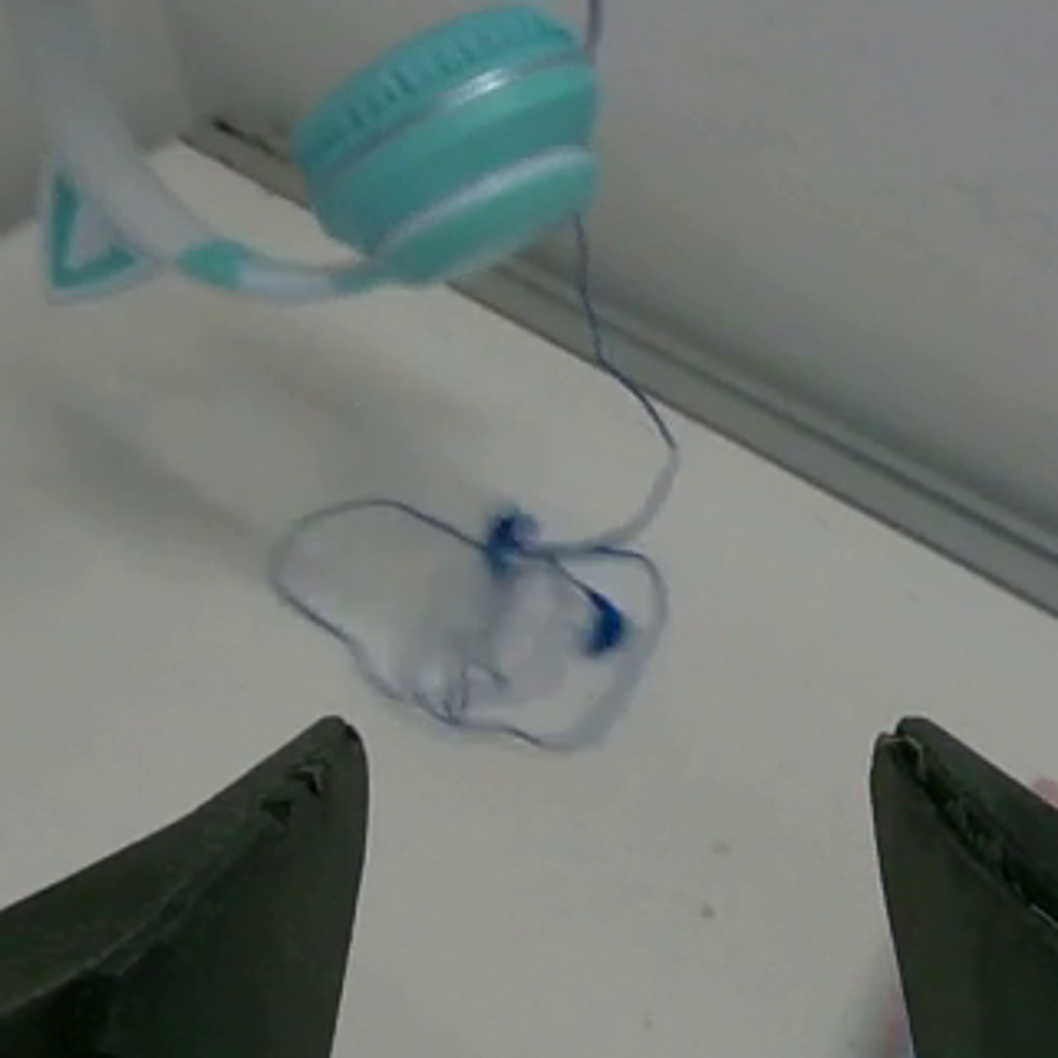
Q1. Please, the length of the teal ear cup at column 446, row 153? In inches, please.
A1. 3.2 inches.

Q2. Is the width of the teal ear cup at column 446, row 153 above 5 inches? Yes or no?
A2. No.

